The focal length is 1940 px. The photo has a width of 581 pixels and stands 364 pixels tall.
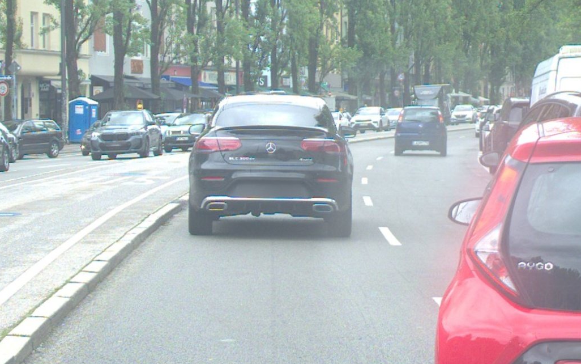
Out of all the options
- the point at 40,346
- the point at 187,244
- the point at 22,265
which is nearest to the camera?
the point at 40,346

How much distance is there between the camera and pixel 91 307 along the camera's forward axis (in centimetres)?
1412

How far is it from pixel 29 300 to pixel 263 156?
291 inches

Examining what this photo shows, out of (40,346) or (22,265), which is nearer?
(40,346)

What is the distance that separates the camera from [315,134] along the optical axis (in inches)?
827

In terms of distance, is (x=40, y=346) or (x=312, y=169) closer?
(x=40, y=346)

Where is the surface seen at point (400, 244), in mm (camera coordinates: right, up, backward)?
(1203, -671, -21209)

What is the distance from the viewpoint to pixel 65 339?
12.3 meters

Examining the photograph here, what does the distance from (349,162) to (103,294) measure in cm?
654

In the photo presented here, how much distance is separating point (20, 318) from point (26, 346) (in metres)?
1.35

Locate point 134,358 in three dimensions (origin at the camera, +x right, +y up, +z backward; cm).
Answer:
(-92, -103, -1150)

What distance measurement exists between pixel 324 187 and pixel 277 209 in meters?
0.57

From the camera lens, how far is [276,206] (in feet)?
69.2

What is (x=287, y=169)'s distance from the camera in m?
21.0

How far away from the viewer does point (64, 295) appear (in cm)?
1433

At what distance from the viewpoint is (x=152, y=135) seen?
63487 mm

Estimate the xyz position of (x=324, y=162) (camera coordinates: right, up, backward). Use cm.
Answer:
(37, 21, -2108)

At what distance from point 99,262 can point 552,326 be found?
1037 cm

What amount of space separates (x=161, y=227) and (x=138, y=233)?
4.14 feet

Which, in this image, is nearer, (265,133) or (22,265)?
(22,265)

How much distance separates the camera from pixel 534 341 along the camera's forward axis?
703 cm

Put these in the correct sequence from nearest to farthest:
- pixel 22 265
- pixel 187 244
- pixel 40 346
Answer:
1. pixel 40 346
2. pixel 22 265
3. pixel 187 244

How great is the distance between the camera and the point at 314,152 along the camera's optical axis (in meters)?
21.1
